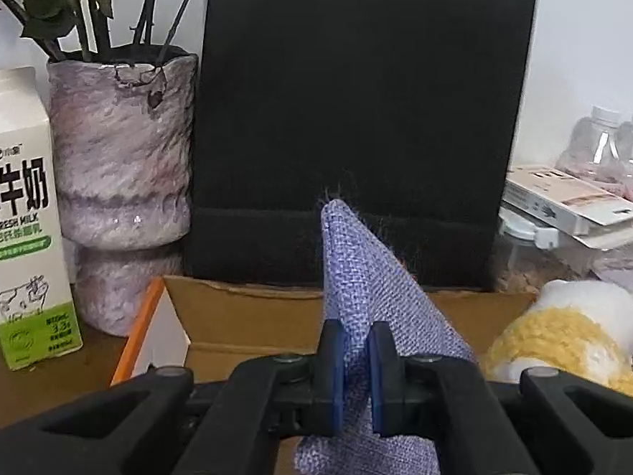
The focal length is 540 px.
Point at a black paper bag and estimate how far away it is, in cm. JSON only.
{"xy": [361, 126], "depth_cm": 40.6}
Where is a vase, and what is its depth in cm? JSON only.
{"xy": [120, 184], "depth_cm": 36.8}
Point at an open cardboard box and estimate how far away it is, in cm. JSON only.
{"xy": [246, 306], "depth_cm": 42.3}
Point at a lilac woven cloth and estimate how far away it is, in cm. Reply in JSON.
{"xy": [375, 298], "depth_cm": 16.3}
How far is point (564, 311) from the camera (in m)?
0.21
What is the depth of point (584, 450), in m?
0.07
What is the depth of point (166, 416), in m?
0.08
